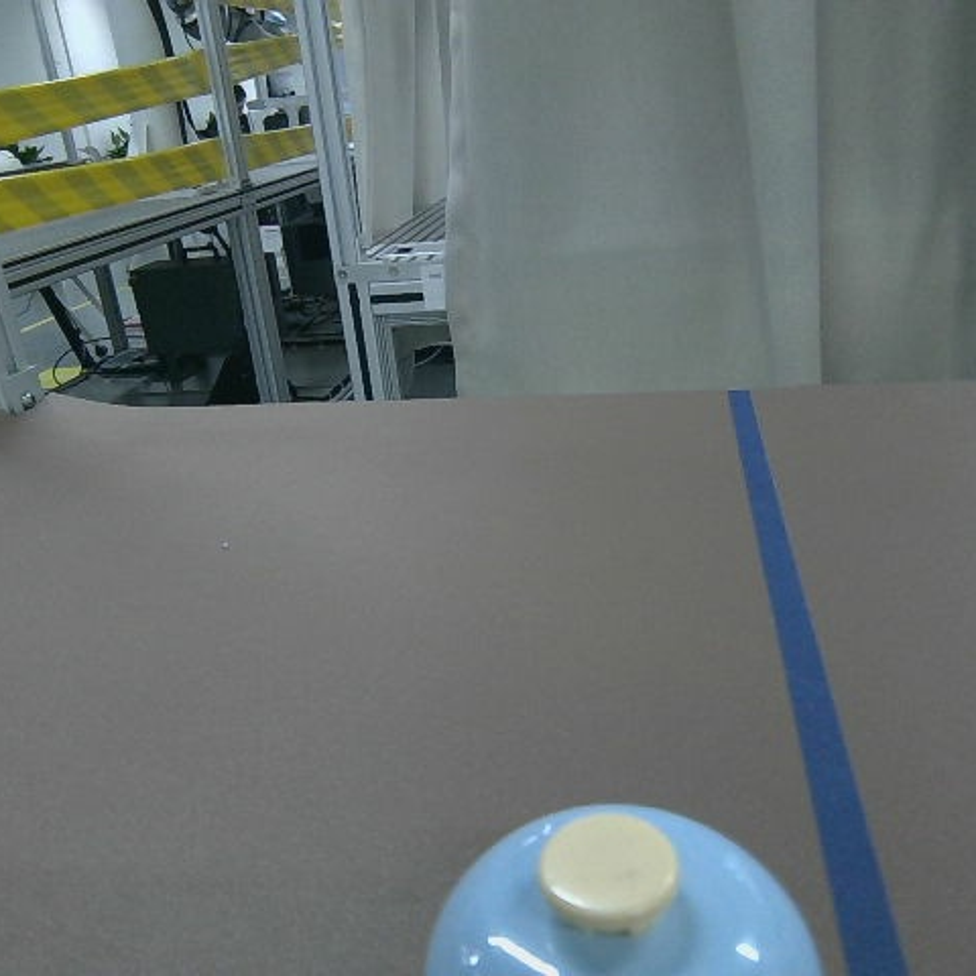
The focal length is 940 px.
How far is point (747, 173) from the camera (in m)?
0.94
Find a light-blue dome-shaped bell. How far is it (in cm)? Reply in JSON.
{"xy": [690, 905], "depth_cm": 15.9}
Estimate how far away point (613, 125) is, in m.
0.96
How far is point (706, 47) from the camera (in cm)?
90.9
